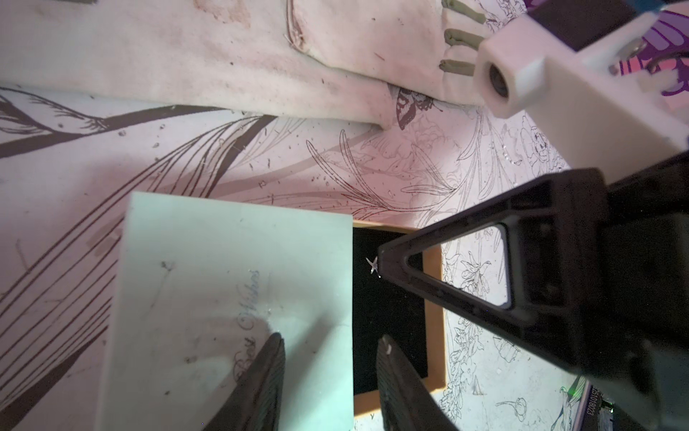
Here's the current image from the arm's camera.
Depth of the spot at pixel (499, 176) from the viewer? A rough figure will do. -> It's roughly 27 centimeters from the lens.
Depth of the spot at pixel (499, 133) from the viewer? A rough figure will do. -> It's roughly 29 centimeters from the lens.
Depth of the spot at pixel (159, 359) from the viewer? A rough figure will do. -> It's roughly 8 centimeters from the lens.
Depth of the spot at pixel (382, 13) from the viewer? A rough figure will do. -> It's roughly 19 centimeters from the lens.
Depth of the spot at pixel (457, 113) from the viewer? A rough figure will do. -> It's roughly 25 centimeters from the lens.
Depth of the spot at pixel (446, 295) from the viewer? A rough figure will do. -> It's roughly 11 centimeters from the lens.
